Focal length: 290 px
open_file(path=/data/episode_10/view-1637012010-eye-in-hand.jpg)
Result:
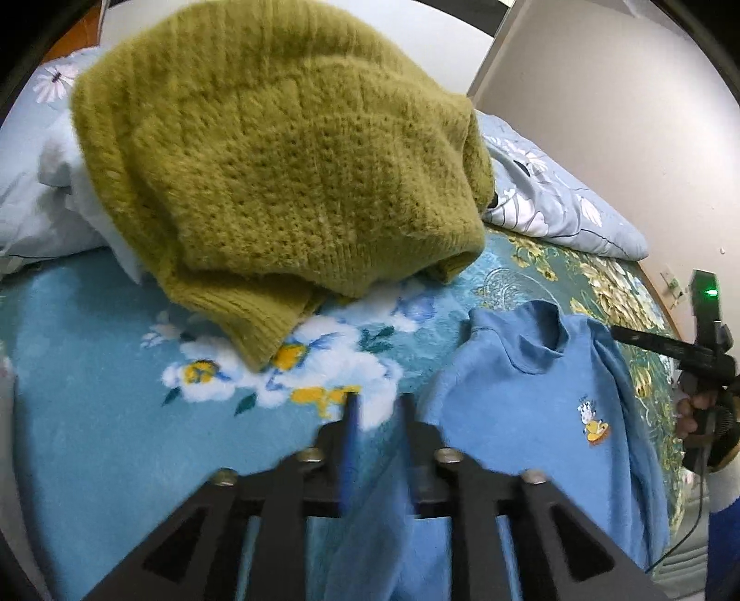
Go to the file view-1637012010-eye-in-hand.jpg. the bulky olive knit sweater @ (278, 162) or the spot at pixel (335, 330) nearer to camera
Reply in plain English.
Between the bulky olive knit sweater @ (278, 162) and the spot at pixel (335, 330), the one more in the foreground is the bulky olive knit sweater @ (278, 162).

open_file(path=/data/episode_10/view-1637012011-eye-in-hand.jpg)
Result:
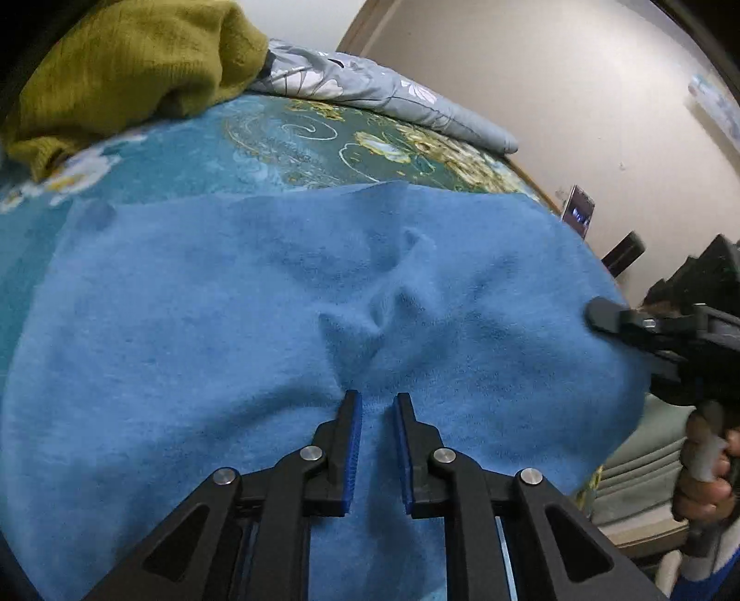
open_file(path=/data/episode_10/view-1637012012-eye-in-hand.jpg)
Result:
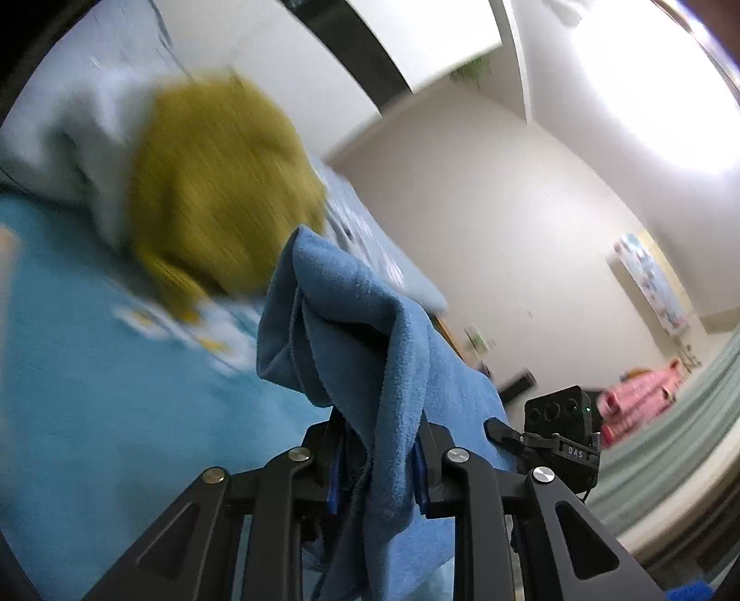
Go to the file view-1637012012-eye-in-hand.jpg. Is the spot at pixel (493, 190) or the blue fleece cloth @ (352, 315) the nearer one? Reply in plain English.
Of the spot at pixel (493, 190) and the blue fleece cloth @ (352, 315), the camera is closer to the blue fleece cloth @ (352, 315).

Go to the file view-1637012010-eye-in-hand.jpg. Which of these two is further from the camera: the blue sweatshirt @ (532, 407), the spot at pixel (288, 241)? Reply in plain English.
Measured from the camera, the farther of the blue sweatshirt @ (532, 407) and the spot at pixel (288, 241) is the blue sweatshirt @ (532, 407).

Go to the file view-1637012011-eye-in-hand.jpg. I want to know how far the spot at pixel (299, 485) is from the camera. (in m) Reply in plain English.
The spot at pixel (299, 485) lies at roughly 0.064 m from the camera.

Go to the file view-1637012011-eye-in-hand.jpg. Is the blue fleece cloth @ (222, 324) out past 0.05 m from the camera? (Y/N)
Y

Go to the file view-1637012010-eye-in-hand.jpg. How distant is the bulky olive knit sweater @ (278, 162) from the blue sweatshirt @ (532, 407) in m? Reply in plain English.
In the real scene, the blue sweatshirt @ (532, 407) and the bulky olive knit sweater @ (278, 162) are separated by 0.266 m, point to point.

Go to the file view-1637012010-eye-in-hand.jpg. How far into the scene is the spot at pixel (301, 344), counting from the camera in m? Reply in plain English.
The depth of the spot at pixel (301, 344) is 0.197 m.

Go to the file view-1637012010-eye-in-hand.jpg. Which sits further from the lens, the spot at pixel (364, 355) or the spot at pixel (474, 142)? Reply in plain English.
Measured from the camera, the farther of the spot at pixel (474, 142) and the spot at pixel (364, 355) is the spot at pixel (474, 142).

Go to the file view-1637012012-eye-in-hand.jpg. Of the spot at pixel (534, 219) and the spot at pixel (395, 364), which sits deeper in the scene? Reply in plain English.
Of the spot at pixel (534, 219) and the spot at pixel (395, 364), the one with the larger depth is the spot at pixel (534, 219).

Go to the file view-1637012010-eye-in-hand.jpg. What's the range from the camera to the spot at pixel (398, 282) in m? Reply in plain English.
The spot at pixel (398, 282) sits 0.254 m from the camera.

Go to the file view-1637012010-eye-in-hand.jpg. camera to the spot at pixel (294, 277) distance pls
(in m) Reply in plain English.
The range from the camera to the spot at pixel (294, 277) is 0.193 m.

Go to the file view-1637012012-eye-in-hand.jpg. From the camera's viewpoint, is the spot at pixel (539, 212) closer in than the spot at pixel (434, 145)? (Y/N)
Y

